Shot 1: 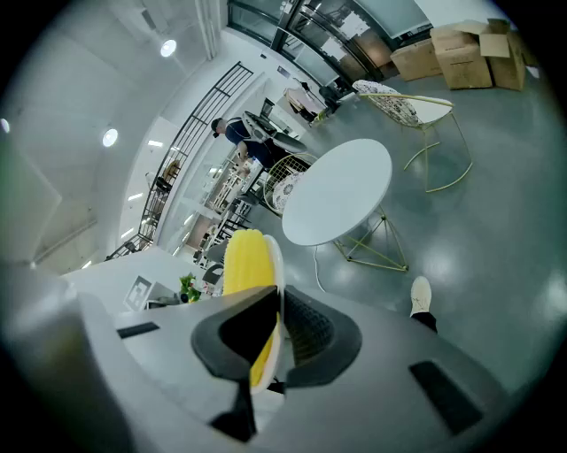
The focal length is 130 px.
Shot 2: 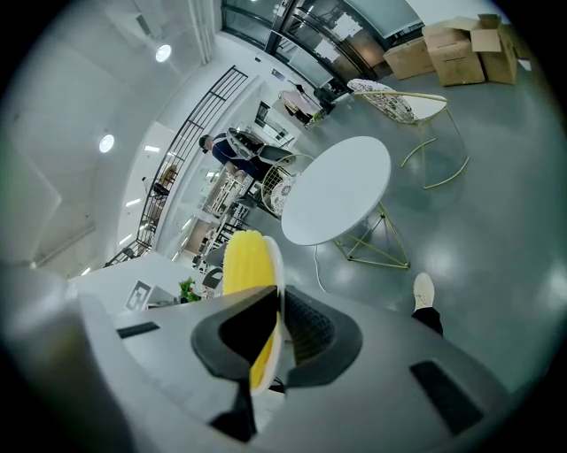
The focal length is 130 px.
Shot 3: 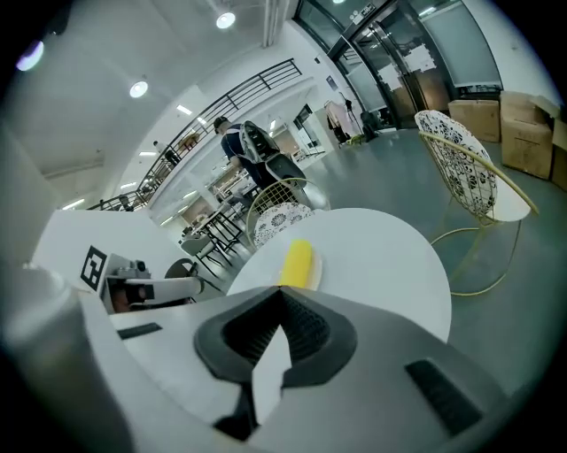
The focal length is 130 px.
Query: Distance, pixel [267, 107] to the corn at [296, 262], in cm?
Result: 499.4
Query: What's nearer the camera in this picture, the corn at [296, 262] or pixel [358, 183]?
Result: corn at [296, 262]
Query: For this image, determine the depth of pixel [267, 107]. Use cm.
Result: 346.8
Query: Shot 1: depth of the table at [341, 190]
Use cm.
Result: 40.9
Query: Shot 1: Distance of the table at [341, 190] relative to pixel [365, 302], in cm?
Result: 71.3
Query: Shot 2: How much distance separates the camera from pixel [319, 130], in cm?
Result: 305.4
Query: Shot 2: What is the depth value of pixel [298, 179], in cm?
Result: 69.9
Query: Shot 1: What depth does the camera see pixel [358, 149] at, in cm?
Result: 42.5
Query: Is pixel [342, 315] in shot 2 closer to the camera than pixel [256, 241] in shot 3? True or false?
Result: true
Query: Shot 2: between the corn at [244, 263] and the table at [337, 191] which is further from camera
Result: table
